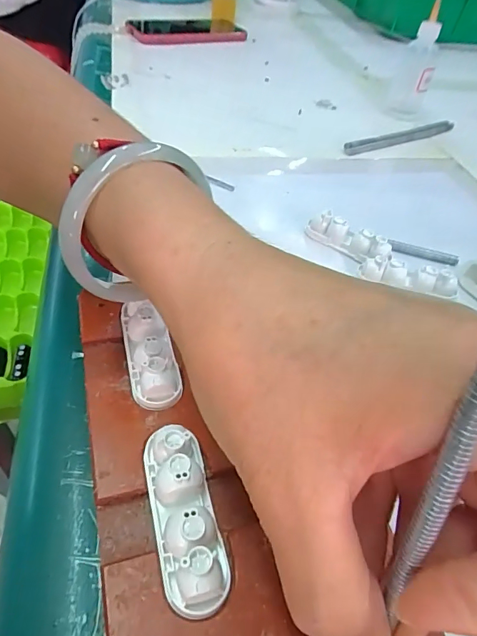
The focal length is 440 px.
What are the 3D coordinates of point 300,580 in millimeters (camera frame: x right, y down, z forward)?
(14, 59, 99)

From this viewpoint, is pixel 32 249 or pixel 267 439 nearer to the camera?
pixel 267 439

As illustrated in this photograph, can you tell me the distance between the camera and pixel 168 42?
598mm

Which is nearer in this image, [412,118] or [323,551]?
[323,551]

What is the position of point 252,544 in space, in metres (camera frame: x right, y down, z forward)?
(0.005, 0.076, 0.148)

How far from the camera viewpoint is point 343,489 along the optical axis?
0.099 m

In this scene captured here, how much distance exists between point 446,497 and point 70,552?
133 millimetres

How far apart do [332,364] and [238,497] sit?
0.299ft

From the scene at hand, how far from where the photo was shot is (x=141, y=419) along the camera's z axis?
17.7 cm

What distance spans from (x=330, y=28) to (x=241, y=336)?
88.5cm

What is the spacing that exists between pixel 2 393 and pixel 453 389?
0.513m

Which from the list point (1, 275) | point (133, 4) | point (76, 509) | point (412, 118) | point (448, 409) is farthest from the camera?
point (133, 4)

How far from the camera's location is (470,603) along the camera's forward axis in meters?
0.088

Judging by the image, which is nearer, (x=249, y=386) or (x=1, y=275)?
(x=249, y=386)

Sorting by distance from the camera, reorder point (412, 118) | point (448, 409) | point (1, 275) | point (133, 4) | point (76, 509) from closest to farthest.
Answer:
point (448, 409), point (76, 509), point (412, 118), point (1, 275), point (133, 4)

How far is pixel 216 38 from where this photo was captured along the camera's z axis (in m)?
0.625

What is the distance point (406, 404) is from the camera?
89 mm

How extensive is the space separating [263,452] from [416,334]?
0.042m

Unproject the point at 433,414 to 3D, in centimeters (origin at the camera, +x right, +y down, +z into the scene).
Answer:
(3.9, 1.9, 8.7)

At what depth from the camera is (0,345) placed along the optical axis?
53.8 cm

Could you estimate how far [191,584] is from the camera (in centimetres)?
12.8

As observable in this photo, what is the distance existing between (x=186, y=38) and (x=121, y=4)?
234mm

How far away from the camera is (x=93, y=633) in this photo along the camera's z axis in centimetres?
14.2
